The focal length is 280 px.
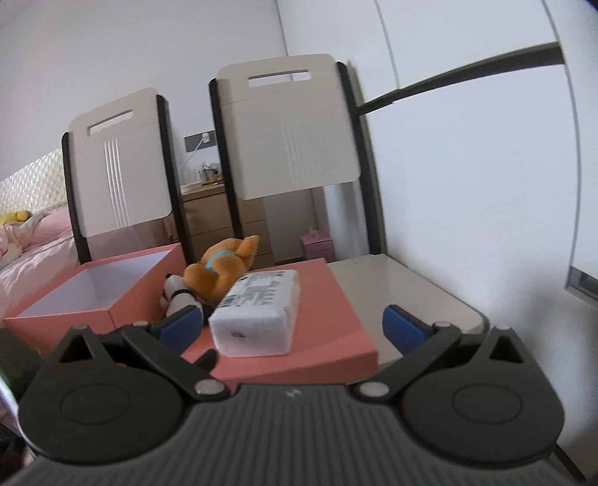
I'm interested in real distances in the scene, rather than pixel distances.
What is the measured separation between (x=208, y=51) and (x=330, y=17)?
97.3 cm

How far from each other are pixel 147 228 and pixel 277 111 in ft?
2.666

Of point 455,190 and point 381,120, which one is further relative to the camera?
point 381,120

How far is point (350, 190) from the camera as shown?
35.19 inches

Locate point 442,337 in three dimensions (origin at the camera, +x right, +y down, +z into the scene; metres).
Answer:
(0.048, 0.031, 0.075)

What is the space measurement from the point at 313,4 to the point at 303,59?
1.357ft

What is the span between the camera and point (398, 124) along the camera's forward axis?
1.577 feet

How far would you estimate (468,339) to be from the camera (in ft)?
0.242

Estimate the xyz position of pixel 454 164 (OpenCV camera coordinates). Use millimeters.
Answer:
(243, -114, 352)

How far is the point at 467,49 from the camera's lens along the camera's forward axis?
0.797ft

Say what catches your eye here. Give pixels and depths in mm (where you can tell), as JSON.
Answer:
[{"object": "pink bed", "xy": [26, 246]}, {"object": "open pink box", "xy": [97, 288], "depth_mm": 611}, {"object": "printed label", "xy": [259, 291], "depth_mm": 337}, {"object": "black-and-white panda plush", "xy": [177, 294], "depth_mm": 391}, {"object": "flat pink lid", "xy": [329, 318], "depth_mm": 363}, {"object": "orange plush toy", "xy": [221, 269], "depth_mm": 399}]

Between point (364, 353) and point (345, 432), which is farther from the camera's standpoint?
point (364, 353)

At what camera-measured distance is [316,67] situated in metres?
0.588

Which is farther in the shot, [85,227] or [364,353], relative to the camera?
[85,227]

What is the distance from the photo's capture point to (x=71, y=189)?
574 mm

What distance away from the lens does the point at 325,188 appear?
123.5 centimetres

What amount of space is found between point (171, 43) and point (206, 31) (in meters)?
0.221

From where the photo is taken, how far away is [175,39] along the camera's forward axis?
3.979 feet
